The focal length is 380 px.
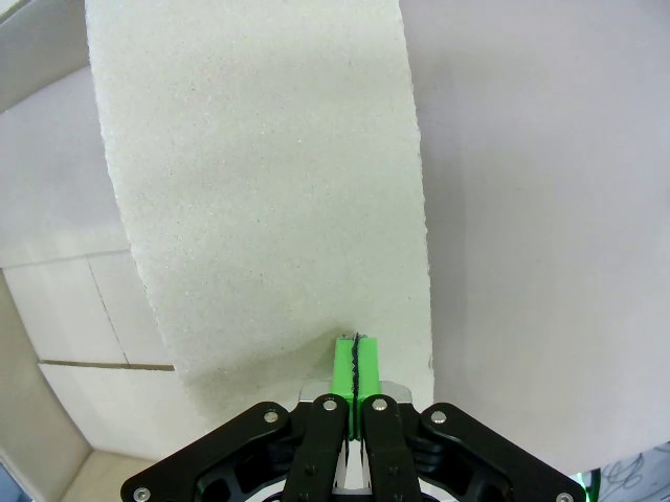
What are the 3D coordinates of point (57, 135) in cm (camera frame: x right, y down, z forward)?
(-18.9, -8.5, 19.8)

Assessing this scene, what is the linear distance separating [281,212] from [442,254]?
120mm

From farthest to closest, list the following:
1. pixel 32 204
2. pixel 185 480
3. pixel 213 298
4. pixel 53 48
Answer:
pixel 32 204 > pixel 53 48 > pixel 213 298 > pixel 185 480

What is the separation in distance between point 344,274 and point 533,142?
0.136 m

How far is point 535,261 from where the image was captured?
0.208 m

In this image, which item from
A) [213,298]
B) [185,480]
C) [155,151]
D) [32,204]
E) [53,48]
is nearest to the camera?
[185,480]

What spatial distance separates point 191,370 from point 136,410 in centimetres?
20.4

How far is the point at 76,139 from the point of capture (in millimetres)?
199

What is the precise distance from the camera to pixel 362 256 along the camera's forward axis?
5.27 inches

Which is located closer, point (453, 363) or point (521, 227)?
point (521, 227)

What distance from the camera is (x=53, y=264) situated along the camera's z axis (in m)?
0.236

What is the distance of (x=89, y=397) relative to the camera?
0.284m

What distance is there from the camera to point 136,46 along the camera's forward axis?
0.308 ft

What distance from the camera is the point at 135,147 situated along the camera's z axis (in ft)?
0.354

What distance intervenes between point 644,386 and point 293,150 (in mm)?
341

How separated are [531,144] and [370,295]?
130 millimetres

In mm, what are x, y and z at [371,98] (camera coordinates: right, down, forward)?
(11, -52, 115)

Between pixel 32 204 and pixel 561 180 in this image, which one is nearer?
pixel 561 180

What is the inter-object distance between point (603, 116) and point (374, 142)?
16.0 cm

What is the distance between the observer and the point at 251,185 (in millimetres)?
118

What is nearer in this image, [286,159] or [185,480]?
[185,480]

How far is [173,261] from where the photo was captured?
0.122 metres

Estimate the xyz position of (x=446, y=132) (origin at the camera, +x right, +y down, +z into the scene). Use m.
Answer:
(0.058, -0.067, 0.187)
